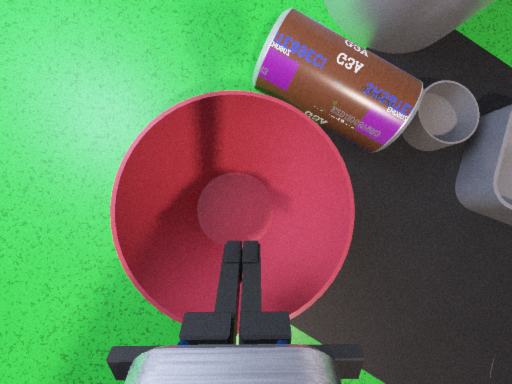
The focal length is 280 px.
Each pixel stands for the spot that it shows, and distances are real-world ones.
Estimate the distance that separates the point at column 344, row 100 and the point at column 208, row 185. roughly 13.0 centimeters
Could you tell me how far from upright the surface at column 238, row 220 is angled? roughly 90 deg
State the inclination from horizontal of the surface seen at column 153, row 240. roughly 60 deg
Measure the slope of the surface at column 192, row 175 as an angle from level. roughly 55 deg
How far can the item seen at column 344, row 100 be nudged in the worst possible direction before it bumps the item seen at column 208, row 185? roughly 2.9 centimeters
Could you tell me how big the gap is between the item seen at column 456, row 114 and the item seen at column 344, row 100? roughly 1.2 centimeters
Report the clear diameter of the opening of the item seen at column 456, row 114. roughly 5.4 centimeters
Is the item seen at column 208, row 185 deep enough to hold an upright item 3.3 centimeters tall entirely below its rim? yes
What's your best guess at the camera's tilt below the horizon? roughly 83 deg
